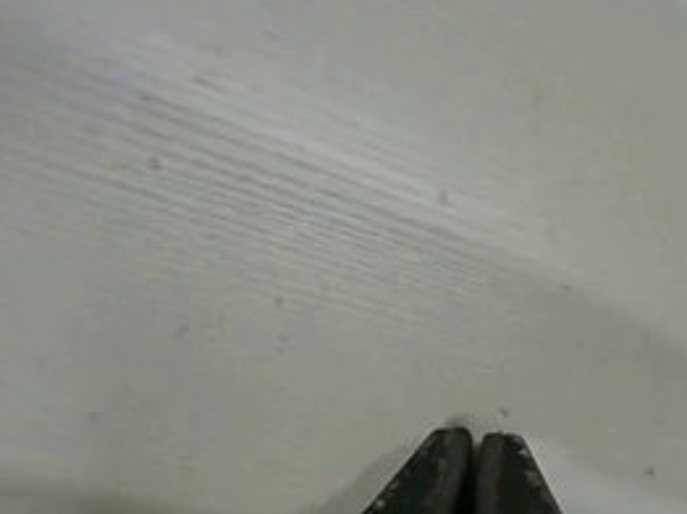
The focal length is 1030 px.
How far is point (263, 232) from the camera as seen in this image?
11.81 inches

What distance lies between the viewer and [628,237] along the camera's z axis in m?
0.36

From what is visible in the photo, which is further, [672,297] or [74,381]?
[672,297]

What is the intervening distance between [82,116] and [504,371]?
150 millimetres

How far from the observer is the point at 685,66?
0.38 metres

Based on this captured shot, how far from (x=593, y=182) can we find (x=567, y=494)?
110mm

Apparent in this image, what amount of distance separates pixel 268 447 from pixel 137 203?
3.03 inches

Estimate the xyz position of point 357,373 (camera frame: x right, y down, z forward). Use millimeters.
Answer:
(5, 35, 311)

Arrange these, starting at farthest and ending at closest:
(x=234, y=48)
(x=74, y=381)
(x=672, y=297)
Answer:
(x=672, y=297), (x=234, y=48), (x=74, y=381)

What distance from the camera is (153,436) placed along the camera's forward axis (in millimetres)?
284

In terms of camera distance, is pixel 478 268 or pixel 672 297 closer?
pixel 478 268

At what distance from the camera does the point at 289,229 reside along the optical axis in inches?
11.94

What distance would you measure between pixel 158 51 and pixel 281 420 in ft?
0.35

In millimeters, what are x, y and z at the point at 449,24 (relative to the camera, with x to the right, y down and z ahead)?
(34, -73, 330)

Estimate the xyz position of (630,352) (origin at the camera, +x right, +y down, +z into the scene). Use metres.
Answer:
(0.104, 0.034, 0.359)

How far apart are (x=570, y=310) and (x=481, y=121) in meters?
0.07

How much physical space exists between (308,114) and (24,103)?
0.08 metres

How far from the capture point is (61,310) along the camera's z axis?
0.903ft

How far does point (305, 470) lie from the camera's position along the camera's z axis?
303mm

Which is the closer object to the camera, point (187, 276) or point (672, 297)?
point (187, 276)

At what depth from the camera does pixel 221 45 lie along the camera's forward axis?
296mm

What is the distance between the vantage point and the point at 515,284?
0.34 meters

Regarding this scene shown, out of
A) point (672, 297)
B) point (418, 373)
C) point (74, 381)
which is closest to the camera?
point (74, 381)
